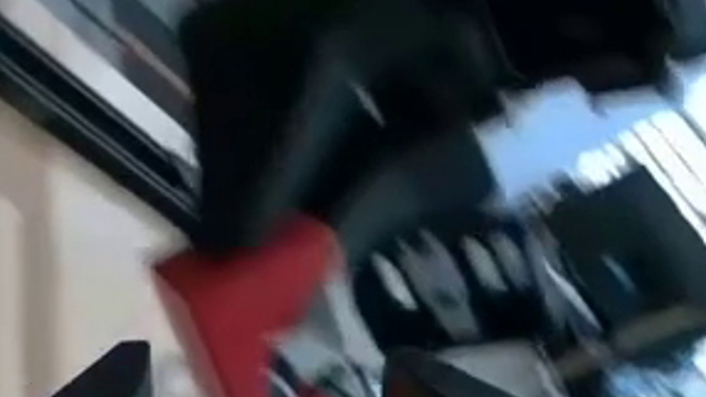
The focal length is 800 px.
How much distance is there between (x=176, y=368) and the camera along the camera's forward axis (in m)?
0.632

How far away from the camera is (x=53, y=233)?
564mm

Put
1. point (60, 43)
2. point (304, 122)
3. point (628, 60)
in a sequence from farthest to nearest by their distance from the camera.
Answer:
1. point (60, 43)
2. point (628, 60)
3. point (304, 122)

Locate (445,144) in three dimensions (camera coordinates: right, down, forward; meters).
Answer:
(0.021, -0.013, 0.203)

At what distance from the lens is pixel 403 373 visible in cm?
9.7

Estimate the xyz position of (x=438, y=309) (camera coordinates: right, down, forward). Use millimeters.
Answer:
(24, 33, 240)

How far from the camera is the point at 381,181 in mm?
191

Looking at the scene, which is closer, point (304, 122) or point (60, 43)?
point (304, 122)

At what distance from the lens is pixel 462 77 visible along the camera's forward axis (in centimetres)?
21.9

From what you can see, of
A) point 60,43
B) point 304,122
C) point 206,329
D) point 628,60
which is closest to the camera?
point 206,329

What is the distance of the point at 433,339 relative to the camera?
0.810 ft

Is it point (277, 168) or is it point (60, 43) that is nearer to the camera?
point (277, 168)

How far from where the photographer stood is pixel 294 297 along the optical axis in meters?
0.150

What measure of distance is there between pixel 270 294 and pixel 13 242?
423 mm

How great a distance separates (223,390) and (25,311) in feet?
1.291

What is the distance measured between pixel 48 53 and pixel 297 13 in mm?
581

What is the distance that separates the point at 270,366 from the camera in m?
0.150

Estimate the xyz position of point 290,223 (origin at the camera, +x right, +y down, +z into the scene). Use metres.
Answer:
(-0.013, 0.005, 0.155)

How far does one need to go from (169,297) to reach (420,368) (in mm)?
61

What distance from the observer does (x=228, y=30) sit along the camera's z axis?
188mm

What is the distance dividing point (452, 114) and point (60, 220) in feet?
1.460

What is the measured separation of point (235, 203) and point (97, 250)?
0.496 metres
